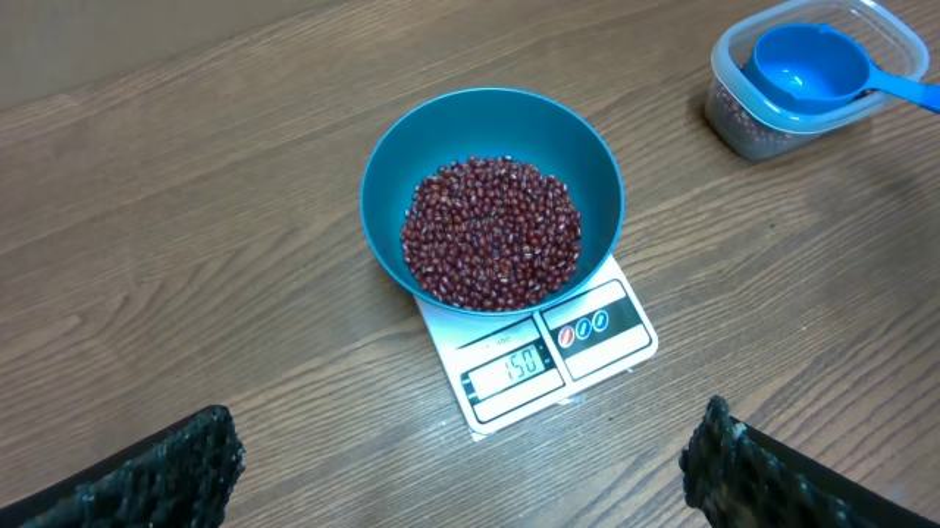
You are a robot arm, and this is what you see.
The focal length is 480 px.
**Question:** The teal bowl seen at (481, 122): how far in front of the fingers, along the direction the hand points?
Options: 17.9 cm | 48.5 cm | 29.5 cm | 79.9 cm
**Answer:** 29.5 cm

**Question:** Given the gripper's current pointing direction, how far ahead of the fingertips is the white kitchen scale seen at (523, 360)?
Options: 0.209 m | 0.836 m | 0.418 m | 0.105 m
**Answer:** 0.209 m

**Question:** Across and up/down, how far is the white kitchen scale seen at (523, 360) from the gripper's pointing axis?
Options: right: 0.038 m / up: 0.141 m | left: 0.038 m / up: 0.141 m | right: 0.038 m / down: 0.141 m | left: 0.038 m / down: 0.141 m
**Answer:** right: 0.038 m / down: 0.141 m

